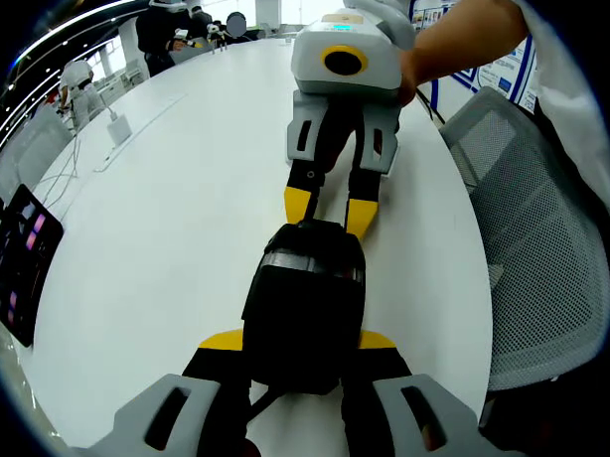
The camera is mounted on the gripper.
- Could you check if pixel 383,108 is closer to the camera than 2.6 inches? Answer yes or no.
- No.
- Could you check if pixel 434,260 is closer to the camera than 4.1 inches? Answer yes or no.
- No.
- Could you check if pixel 190,316 is closer to the camera than 8 inches? Answer yes or no.
- Yes.
- Could you check if pixel 146,196 is closer to the camera than 4 inches? Answer yes or no.
- No.
- Could you check if pixel 179,316 is closer to the camera than 3 inches? Answer yes or no.
- No.
- Could you check if pixel 385,314 is closer to the camera than 9 inches? Answer yes or no.
- Yes.
